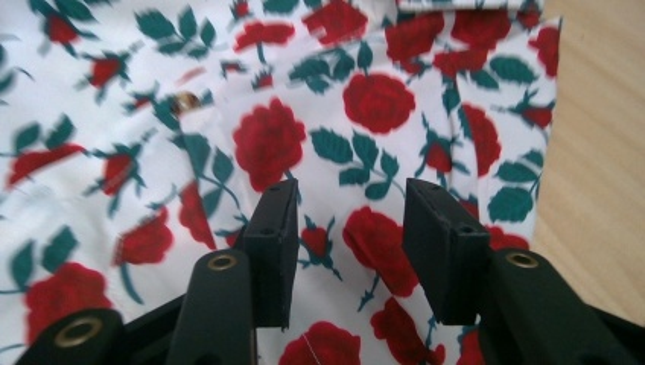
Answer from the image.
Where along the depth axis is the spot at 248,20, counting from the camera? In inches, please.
6.8 in
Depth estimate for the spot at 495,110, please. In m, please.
0.170 m
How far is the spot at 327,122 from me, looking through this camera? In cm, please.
15.9 cm
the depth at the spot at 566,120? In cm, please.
17.3 cm
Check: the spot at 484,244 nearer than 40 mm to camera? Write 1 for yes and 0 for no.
0
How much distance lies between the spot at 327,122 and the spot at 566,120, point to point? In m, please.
0.127 m
